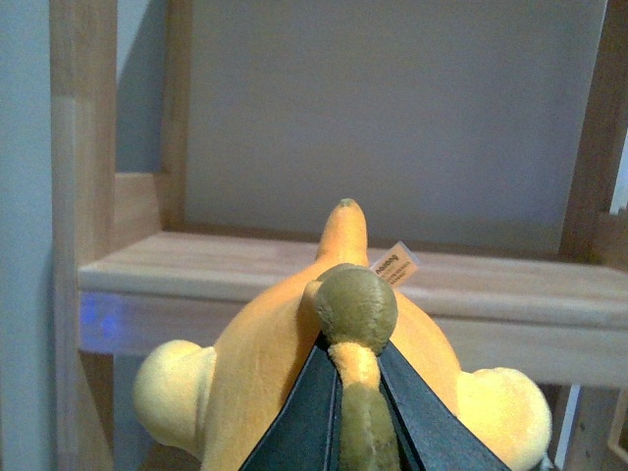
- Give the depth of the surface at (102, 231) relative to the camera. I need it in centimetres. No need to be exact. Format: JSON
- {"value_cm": 34}
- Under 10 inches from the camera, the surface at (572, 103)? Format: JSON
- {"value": false}
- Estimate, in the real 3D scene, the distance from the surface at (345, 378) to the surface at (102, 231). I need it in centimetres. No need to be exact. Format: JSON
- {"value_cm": 33}
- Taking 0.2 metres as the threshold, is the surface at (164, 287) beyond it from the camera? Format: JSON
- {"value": true}
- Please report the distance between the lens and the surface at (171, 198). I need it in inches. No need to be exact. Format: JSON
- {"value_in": 21}
